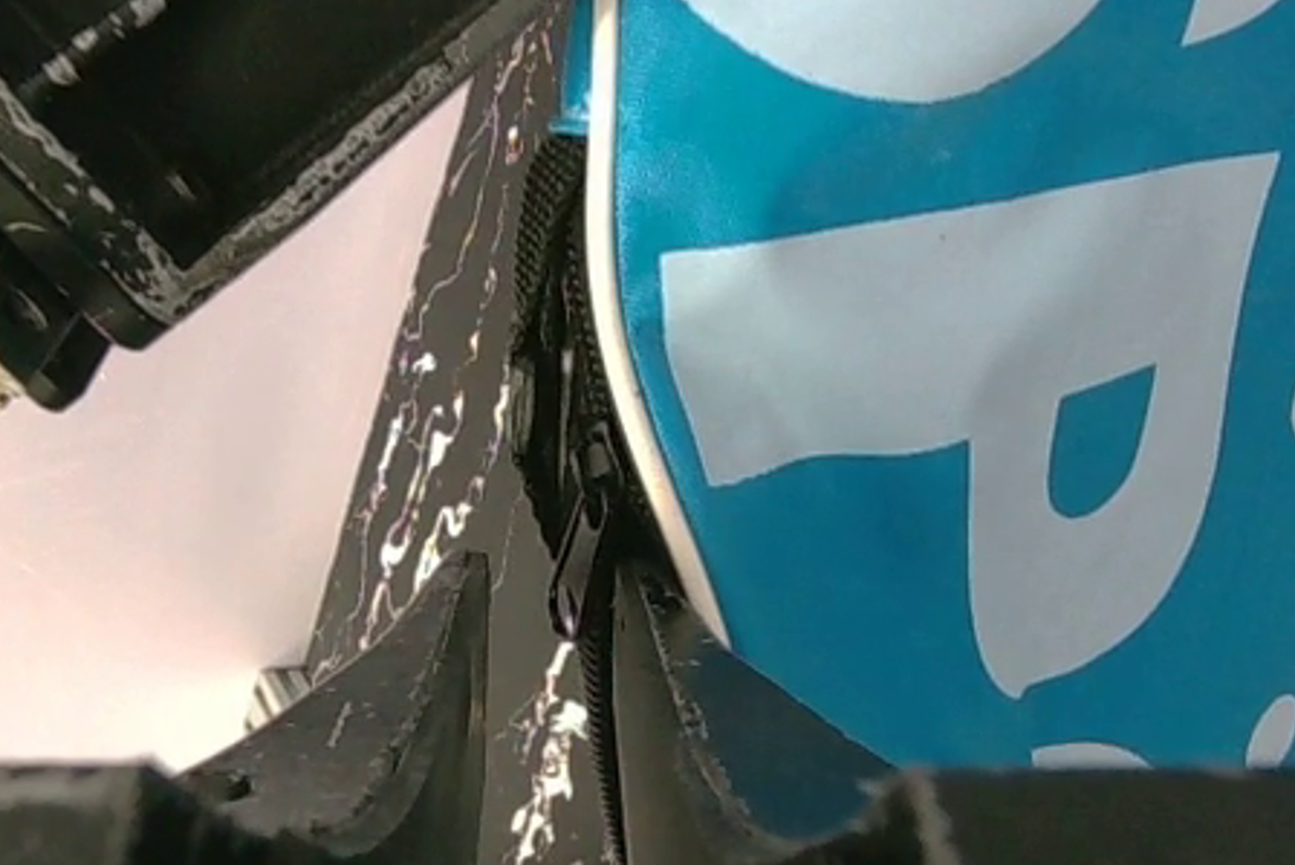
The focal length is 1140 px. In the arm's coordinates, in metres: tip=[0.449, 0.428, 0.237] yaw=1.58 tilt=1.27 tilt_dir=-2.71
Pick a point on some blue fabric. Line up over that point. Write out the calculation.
Blue fabric: pixel (1050, 339)
Spot straight below the gripper: (568, 579)
Offset right in the image: about 0.038 m
Offset up in the image: about 0.033 m
Image right, in the arm's axes = (cos(yaw), sin(yaw)) = (cos(1.58), sin(1.58)) = (-0.009, 1.000)
Image up, in the arm's axes = (-sin(yaw), cos(yaw)) = (-1.000, -0.009)
Move = offset right * image right + offset up * image up = 0.038 * (-0.009, 1.000) + 0.033 * (-1.000, -0.009) = (-0.033, 0.038) m
New position = tip + move = (0.449, 0.428) + (-0.033, 0.038) = (0.416, 0.466) m
Length of the move = sqrt((-0.033)^2 + 0.038^2) = 0.050 m
Lined up before moving (within 0.02 m)? 0.050 >= 0.02, so no
